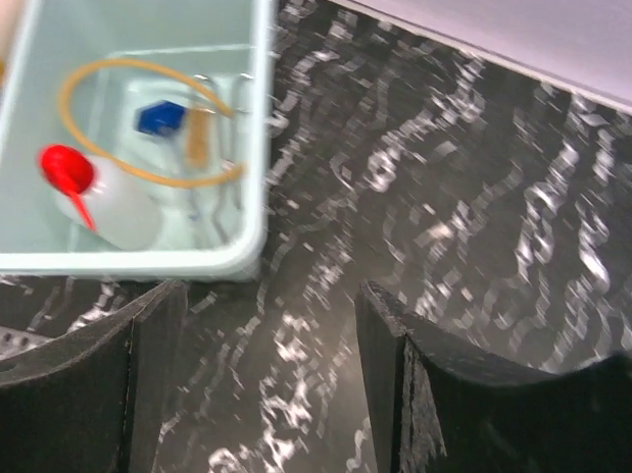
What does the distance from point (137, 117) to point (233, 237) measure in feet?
0.528

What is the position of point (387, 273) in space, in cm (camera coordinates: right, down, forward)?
(6.8, 3.6, 43.0)

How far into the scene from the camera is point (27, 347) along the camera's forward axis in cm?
41.2

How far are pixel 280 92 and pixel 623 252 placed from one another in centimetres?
38.1

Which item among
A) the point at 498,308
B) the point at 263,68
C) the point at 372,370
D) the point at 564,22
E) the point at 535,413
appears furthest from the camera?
the point at 564,22

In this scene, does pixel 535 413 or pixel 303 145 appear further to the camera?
pixel 303 145

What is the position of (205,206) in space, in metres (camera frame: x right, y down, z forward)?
(-0.115, -0.031, 0.453)

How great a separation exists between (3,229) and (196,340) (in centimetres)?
18.7

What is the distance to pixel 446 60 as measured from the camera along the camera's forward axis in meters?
0.507

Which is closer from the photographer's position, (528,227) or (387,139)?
(528,227)

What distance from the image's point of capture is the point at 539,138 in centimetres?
47.1

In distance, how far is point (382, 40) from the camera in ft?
1.705

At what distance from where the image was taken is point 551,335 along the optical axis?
40.6cm

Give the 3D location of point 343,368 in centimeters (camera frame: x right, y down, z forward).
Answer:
(2.4, 12.0, 40.2)

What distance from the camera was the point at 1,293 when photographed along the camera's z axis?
436mm

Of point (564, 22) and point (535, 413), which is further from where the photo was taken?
point (564, 22)

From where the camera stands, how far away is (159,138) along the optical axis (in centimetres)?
47.6

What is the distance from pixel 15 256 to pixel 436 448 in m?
0.316

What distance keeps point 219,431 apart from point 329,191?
25.3 cm

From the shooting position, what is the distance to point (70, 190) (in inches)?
12.38

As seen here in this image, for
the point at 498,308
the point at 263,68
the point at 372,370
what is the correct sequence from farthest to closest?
the point at 498,308
the point at 263,68
the point at 372,370

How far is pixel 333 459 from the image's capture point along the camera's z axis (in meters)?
0.378

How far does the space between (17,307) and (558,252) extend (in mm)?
536
